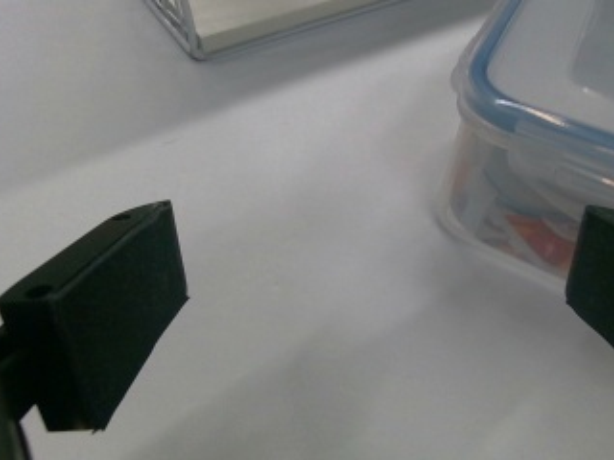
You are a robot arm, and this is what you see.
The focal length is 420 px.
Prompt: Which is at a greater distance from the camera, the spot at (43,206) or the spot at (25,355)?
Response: spot at (43,206)

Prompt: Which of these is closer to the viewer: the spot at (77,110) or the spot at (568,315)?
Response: spot at (568,315)

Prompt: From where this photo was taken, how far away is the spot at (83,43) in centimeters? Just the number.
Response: 25.3

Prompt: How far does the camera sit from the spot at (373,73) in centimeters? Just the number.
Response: 23.1

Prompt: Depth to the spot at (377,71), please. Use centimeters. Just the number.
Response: 23.2

